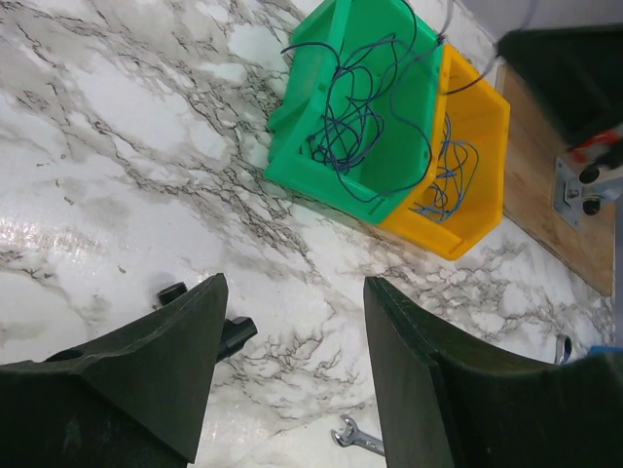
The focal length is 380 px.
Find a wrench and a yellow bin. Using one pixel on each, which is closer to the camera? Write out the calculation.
Wrench: at (351, 436), depth ≈ 34.6 cm
Yellow bin: at (479, 112), depth ≈ 42.5 cm
Comparison: 34.6 < 42.5
Closer: wrench
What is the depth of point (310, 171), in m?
0.295
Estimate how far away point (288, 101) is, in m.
0.314
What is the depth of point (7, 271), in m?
0.217
